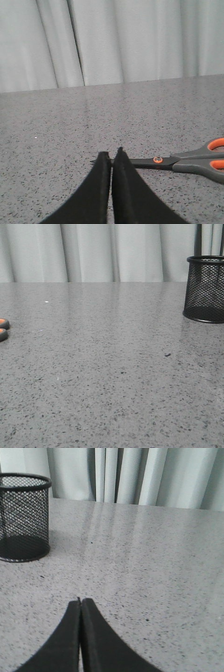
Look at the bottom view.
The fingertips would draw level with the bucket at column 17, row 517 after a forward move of 0.169 metres.
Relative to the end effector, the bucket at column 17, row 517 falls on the left.
